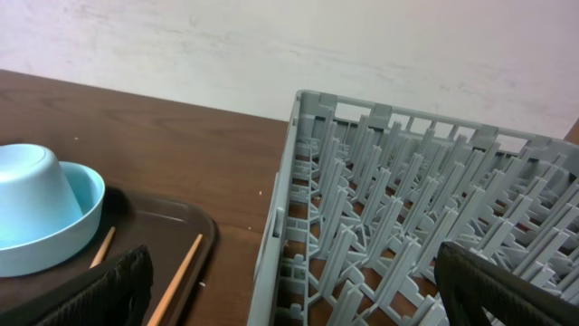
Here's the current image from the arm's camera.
Does a push to the left in the image carry the chopstick located at (169, 292) away from or toward the cup located at (39, 204)?
Answer: toward
If you traced a finger across the picture starting from its left side, would it hit the cup located at (39, 204) after the chopstick located at (169, 292)?
Answer: no
A horizontal line sweeps up the photo from the bottom edge. Which of the chopstick located at (169, 292) or the cup located at (39, 204) does it touch first?
Answer: the chopstick
If the items were listed from top to bottom as they appear in the image, would the chopstick located at (169, 292) come before the cup located at (39, 204)?
Answer: no
